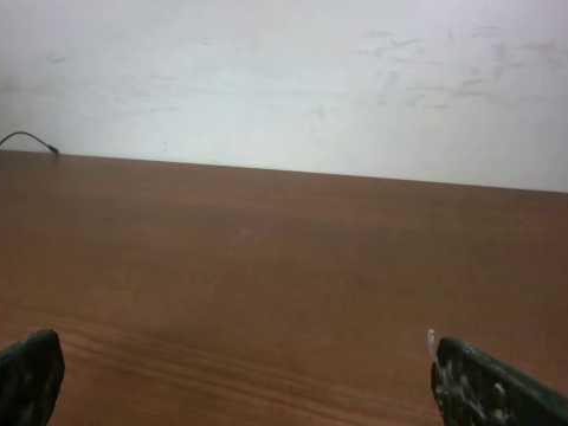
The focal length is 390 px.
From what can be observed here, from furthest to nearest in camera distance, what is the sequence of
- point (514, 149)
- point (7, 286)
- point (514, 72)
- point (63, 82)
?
point (63, 82)
point (514, 149)
point (514, 72)
point (7, 286)

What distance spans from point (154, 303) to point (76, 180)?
1.172 feet

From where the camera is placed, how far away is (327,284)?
0.388 m

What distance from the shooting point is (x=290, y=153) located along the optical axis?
0.629m

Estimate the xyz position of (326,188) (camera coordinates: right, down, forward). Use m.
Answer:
(0.062, -0.036, 0.584)

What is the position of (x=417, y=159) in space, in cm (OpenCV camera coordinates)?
(19.9, -8.1, 59.6)

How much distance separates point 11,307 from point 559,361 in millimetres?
475

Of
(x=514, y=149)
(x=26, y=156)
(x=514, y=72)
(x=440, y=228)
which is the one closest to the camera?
(x=440, y=228)

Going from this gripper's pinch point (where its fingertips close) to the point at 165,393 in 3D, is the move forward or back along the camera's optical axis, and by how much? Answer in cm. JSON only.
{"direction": "forward", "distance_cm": 18.0}

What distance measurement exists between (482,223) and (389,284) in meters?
0.190

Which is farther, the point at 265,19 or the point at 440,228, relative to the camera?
the point at 265,19

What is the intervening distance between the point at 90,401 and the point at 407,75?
527mm

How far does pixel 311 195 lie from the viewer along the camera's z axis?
0.560 metres

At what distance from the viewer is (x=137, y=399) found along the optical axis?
0.268 meters

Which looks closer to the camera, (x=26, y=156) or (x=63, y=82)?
(x=63, y=82)

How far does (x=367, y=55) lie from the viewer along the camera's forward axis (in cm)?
53.8

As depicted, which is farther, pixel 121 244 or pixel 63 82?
pixel 63 82

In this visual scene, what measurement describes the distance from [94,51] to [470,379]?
69.7 cm

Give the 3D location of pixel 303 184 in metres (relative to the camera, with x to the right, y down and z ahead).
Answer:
(0.029, -0.045, 0.596)

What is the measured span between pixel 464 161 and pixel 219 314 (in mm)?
434

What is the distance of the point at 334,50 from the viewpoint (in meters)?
0.542

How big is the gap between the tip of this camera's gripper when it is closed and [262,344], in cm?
23.6

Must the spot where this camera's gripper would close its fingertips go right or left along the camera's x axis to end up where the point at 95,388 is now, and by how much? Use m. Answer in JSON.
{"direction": "left", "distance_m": 0.132}

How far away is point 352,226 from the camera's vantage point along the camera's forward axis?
0.487m

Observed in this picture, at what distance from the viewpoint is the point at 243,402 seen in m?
0.271

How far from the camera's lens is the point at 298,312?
35.1 cm

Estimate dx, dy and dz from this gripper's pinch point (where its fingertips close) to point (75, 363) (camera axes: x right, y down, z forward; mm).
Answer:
(-158, 86, 198)
